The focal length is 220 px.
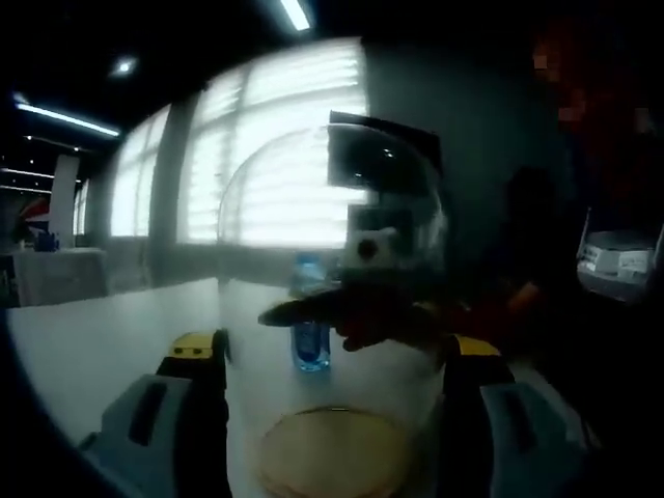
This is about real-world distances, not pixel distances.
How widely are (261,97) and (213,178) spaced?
2.609 ft

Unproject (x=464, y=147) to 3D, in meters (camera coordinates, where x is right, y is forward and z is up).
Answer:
(0.775, 1.087, 0.576)

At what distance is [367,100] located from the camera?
1277 mm

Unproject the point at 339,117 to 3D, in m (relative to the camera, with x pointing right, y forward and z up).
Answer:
(0.012, 0.897, 0.573)

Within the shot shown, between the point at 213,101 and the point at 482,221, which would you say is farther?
the point at 213,101

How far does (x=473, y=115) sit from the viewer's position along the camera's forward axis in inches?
41.95

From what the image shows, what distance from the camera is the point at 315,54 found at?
137.8 centimetres

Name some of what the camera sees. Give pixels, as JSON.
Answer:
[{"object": "white table", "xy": [93, 342]}, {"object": "bright blinded window", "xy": [280, 145]}, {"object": "small clear bottle", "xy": [311, 350]}]

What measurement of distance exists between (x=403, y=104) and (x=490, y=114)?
24.79 inches

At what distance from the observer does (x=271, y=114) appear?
1.432 m

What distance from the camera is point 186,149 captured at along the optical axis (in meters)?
1.644

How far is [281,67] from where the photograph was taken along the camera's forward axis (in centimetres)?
143.5

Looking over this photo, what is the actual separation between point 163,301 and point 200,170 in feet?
4.592

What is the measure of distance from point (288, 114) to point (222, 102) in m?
0.843

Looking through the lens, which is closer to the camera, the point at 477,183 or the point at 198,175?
the point at 477,183

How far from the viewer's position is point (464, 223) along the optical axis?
1.080 meters

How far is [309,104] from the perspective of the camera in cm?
136.9

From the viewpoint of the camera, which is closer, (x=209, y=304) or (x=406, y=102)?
(x=209, y=304)
